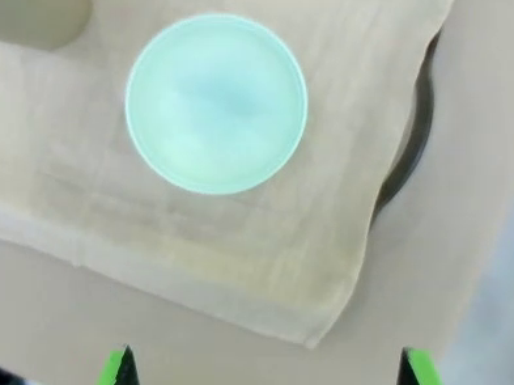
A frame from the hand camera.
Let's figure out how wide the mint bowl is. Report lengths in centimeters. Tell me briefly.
A grasp on the mint bowl requires a jaw opening of about 11.3 centimeters.

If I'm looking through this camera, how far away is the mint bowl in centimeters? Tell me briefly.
Measured from the camera, the mint bowl is 30.3 centimeters away.

